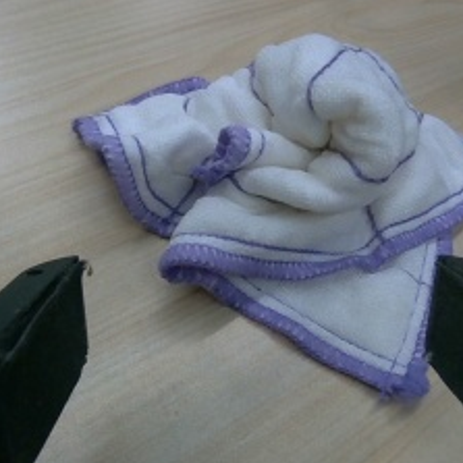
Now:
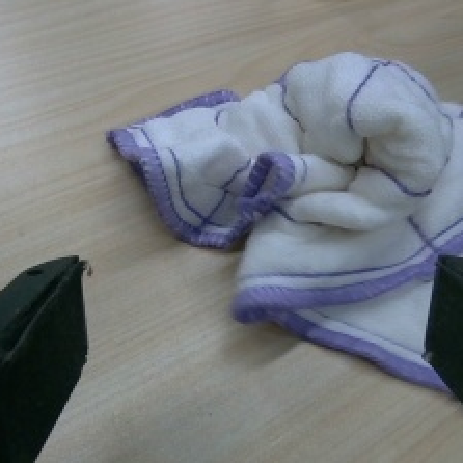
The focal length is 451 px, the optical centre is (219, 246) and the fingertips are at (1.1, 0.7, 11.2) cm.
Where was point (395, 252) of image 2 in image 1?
[343, 239]
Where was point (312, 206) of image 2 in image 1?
[263, 178]
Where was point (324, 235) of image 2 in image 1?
[274, 211]
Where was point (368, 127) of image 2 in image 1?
[328, 108]
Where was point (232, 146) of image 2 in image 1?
[199, 132]
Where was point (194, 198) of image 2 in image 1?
[161, 187]
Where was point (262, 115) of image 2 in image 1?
[230, 100]
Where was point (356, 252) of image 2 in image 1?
[300, 231]
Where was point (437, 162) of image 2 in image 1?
[394, 149]
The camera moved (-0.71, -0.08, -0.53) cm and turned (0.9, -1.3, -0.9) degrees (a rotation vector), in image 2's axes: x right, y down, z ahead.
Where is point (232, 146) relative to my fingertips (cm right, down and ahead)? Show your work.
Match in image 1: (199, 132)
Lens distortion: small
Corrected for the turn = (199, 132) rotated by (-0.9, 1.3, 0.9) degrees = (211, 139)
Shift in x = 211 - 232 = -21 px
Pixels from centre = 211 - 219 = -8 px
Depth = (focal length × move right - pixels from centre × move ahead) / shift = (451 × (-0.71) - (-8) × (-0.53)) / (-21) = (-320.21 - 4.24) / (-21) = -324.45 / (-21) = 15.4 cm
Right of the camera = (x - centre x) × depth / focal length = (232 - 219) × 15.4 / 451 = 0.4 cm
Down from the camera = (y - centre y) × depth / focal length = (146 - 246) × 15.4 / 451 = -3.4 cm
From the fingertips = (right, down, depth) - fingertips = (0.4, -3.4, 15.4) - (1.1, 0.7, 11.2) = (-0.7, -4.1, 4.2) cm
Between the fingers? no
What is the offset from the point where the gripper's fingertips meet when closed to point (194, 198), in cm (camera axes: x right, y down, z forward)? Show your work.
Match in image 1: (161, 187)
Lens distortion: small
Corrected for the turn = (161, 187) rotated by (-0.9, 1.3, 0.9) degrees = (172, 194)
Shift in x = 172 - 194 = -22 px
Pixels from centre = 172 - 219 = -47 px
Depth = (focal length × move right - pixels from centre × move ahead) / shift = (451 × (-0.71) - (-47) × (-0.53)) / (-22) = (-320.21 - 24.91) / (-22) = -345.12 / (-22) = 15.7 cm
Right of the camera = (x - centre x) × depth / focal length = (194 - 219) × 15.7 / 451 = -0.9 cm
Down from the camera = (y - centre y) × depth / focal length = (198 - 246) × 15.7 / 451 = -1.7 cm
From the fingertips = (right, down, depth) - fingertips = (-0.9, -1.7, 15.7) - (1.1, 0.7, 11.2) = (-2.0, -2.4, 4.5) cm
Between the fingers? no
